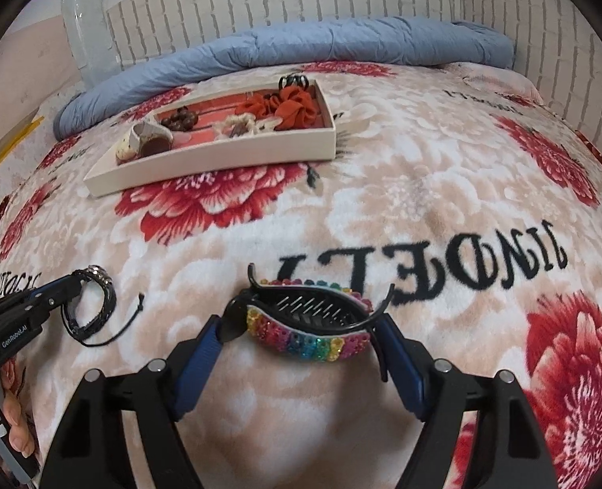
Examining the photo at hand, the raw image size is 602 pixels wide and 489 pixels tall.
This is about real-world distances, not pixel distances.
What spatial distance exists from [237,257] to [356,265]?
0.269 feet

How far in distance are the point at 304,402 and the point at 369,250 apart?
105 millimetres

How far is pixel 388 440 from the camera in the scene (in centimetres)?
8.3

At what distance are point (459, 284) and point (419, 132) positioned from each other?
0.219 m

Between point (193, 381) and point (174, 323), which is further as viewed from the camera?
point (174, 323)

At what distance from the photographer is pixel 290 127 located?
0.268m

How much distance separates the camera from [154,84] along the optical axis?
609 millimetres

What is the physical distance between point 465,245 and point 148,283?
0.787ft

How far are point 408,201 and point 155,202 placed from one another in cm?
24.8

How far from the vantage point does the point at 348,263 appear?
6.19 inches

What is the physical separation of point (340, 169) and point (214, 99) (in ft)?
1.045

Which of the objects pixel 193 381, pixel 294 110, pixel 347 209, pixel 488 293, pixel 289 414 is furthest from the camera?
pixel 294 110

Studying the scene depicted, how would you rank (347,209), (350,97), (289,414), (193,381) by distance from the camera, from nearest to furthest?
(193,381)
(289,414)
(347,209)
(350,97)

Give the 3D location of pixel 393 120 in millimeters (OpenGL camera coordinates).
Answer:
(124, 166, -282)

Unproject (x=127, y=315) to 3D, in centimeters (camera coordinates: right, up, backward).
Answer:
(-12.8, -5.2, -14.1)

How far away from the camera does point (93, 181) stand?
0.749 feet

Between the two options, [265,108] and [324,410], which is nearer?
[324,410]

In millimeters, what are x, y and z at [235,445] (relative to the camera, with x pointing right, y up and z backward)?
(-32, -97, -86)

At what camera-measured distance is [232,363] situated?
0.391ft

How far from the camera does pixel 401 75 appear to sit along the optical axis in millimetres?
488

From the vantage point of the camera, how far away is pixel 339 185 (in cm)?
21.4

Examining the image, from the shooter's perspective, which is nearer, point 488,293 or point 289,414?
point 289,414

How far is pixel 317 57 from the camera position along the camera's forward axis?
0.618 metres
